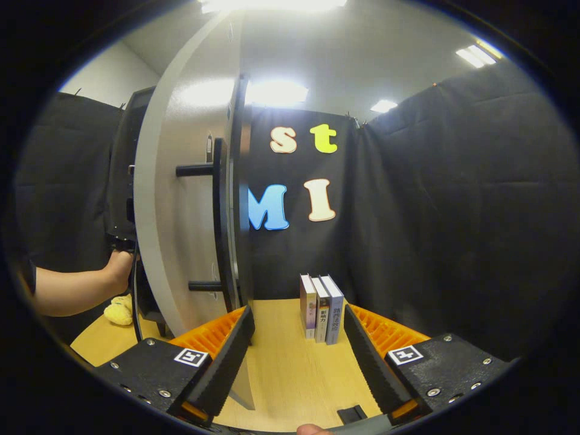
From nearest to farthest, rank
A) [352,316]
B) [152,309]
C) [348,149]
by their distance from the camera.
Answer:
[352,316] < [152,309] < [348,149]

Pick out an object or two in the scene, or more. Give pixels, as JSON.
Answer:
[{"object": "open cabinet door", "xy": [182, 199]}]

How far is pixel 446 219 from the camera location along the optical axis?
625 millimetres

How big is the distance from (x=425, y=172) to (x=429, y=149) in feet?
0.464

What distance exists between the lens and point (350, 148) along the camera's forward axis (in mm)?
1256

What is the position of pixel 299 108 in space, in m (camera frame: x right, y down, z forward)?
(0.070, -0.982, 1.301)

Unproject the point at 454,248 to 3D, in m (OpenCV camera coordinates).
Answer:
(0.678, 0.139, 0.573)

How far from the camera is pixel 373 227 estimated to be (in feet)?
3.247

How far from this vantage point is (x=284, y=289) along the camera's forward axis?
3.265 feet

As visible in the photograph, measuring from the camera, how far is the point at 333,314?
455mm

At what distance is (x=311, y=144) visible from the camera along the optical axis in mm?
1240

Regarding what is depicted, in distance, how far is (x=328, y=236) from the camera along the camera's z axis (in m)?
1.094

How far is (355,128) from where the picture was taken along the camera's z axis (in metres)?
1.293

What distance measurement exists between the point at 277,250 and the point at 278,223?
0.553 feet

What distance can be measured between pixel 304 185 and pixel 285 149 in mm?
321

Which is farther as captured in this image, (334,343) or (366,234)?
(366,234)

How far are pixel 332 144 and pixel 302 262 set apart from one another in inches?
36.69

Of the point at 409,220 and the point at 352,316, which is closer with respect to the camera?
the point at 352,316
